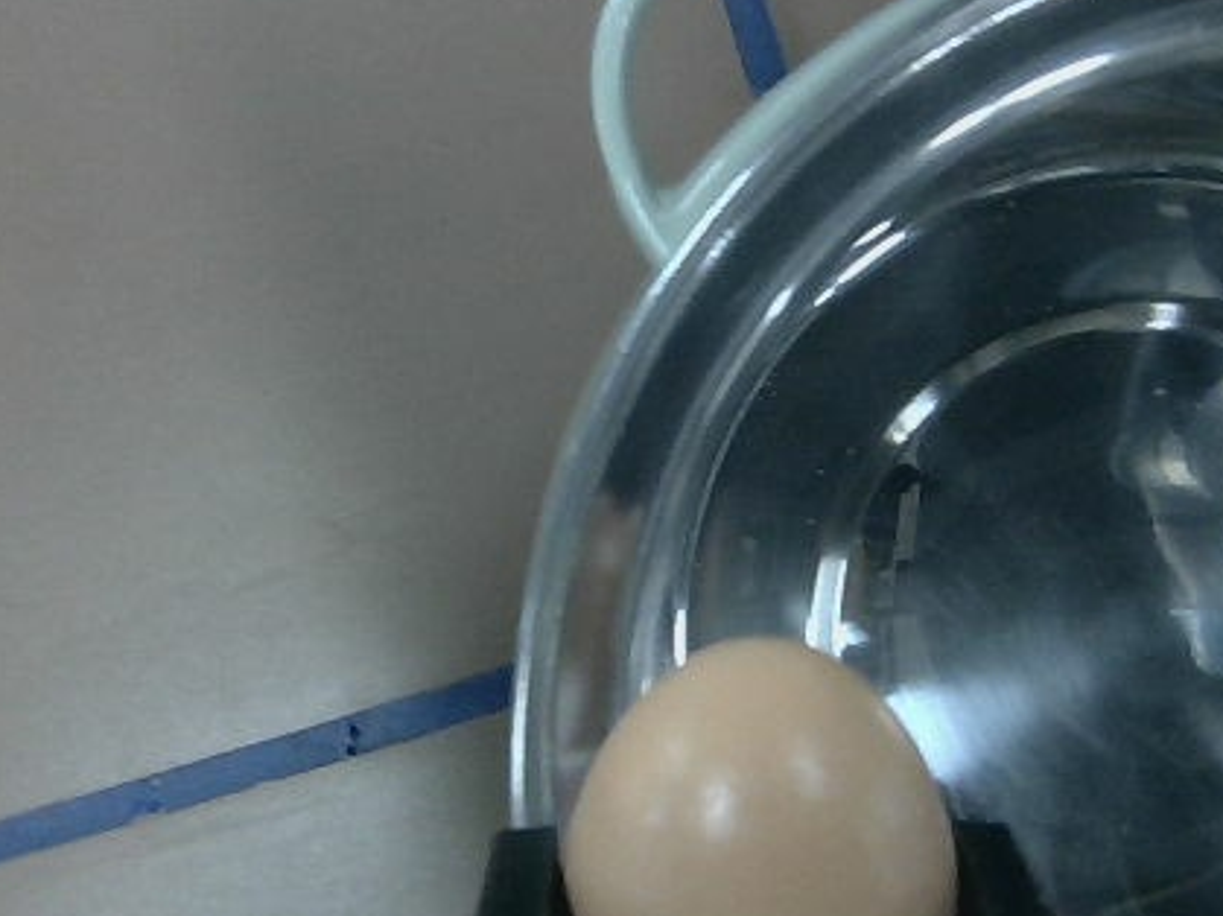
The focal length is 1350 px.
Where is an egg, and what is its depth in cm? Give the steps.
Location: (757, 853)
Edges: (567, 880), (955, 880)
Apparent span = 955 - 567 = 388 px
Actual span ≈ 4.1 cm
Depth = focal length * actual span / apparent span = 1350 * 4.1 / 388 = 14.3 cm
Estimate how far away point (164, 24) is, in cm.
31.3
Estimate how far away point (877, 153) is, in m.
0.196
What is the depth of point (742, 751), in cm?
14.3
